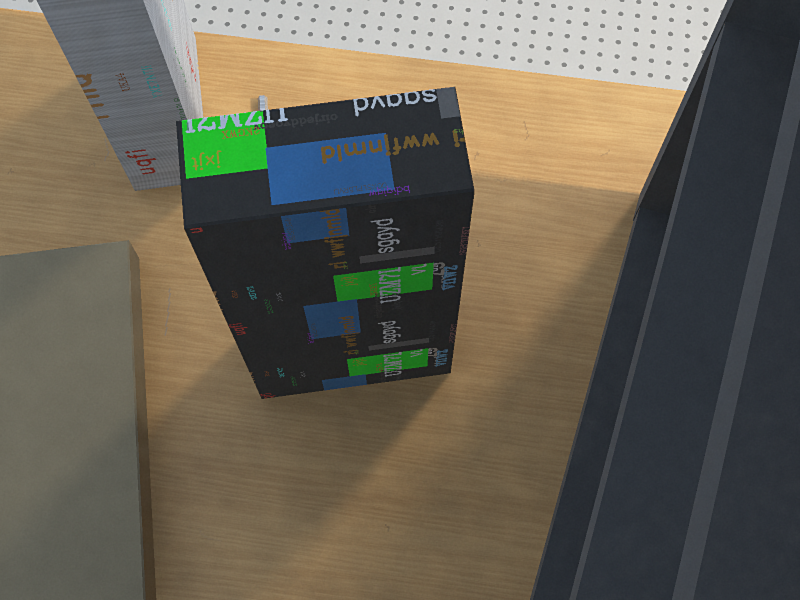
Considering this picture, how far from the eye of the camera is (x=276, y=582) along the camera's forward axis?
1.562 feet

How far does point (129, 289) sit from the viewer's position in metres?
0.502

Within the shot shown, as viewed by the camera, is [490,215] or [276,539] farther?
[490,215]

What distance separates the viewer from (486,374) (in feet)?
1.673

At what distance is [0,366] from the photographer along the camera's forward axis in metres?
0.489

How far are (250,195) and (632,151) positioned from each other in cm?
27.9

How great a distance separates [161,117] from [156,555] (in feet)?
0.643

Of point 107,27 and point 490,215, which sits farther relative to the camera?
point 490,215

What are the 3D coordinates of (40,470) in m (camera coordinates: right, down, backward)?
(-0.157, 0.075, -0.471)

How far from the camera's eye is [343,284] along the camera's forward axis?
15.27 inches

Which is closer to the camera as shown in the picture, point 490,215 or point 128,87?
point 128,87

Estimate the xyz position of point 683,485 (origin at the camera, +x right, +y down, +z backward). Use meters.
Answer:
(0.085, 0.056, -0.324)

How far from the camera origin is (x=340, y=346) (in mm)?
451

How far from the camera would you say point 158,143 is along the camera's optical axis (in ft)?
1.659

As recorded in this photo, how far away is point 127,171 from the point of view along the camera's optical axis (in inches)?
20.69

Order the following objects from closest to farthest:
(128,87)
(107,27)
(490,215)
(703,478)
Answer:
(703,478) → (107,27) → (128,87) → (490,215)

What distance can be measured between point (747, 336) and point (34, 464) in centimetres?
36.7

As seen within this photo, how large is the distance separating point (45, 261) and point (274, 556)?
17.5cm

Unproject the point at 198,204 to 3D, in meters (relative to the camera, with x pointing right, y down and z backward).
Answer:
(-0.062, -0.029, -0.330)

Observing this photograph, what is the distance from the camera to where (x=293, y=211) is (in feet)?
1.081

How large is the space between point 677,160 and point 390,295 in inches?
6.16

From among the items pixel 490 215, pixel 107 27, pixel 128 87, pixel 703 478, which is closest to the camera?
pixel 703 478

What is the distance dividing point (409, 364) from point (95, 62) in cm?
18.6
